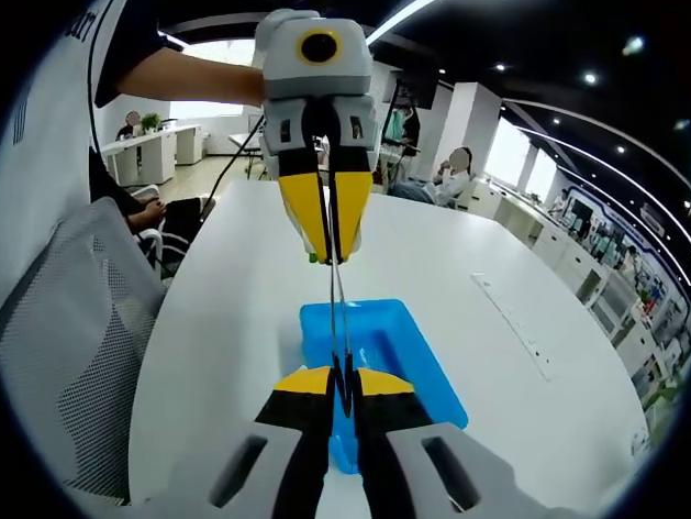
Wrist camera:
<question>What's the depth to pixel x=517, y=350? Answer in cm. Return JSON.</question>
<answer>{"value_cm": 29.9}</answer>
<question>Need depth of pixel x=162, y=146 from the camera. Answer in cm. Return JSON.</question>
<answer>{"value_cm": 203.4}</answer>
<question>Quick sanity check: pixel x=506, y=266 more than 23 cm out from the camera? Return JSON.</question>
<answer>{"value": true}</answer>
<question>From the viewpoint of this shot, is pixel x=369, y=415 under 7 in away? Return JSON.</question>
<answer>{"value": true}</answer>
